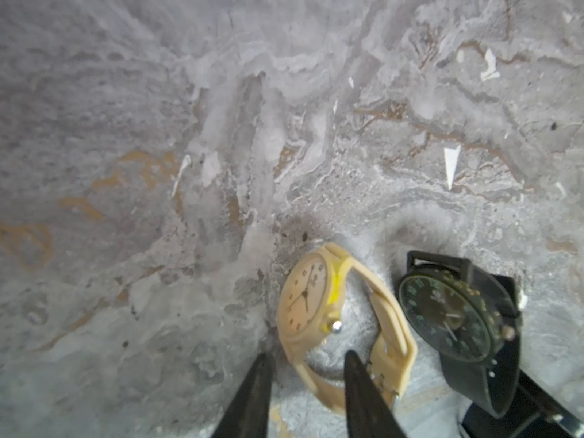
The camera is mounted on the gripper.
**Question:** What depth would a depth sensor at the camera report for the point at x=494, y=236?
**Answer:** about 4.9 inches

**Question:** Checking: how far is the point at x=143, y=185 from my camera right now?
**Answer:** about 3.4 inches

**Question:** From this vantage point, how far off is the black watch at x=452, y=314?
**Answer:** about 3.6 inches

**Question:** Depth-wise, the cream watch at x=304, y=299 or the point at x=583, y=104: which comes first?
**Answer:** the cream watch at x=304, y=299

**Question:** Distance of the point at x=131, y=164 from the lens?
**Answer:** about 3.4 inches

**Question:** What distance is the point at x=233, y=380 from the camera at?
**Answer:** about 3.9 inches

